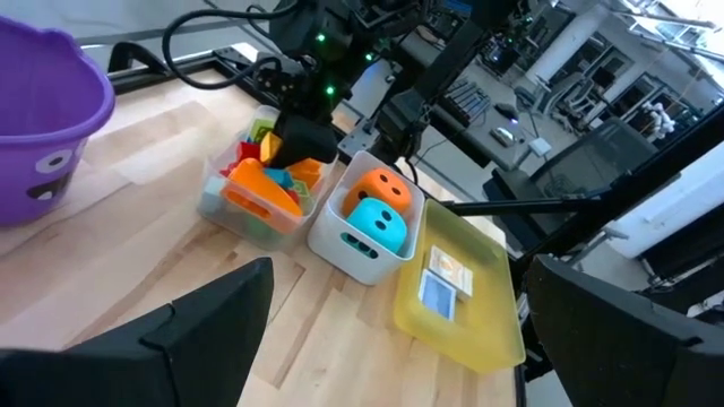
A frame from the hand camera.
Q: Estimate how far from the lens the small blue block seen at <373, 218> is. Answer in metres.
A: 0.501
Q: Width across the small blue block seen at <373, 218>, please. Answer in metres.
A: 0.079
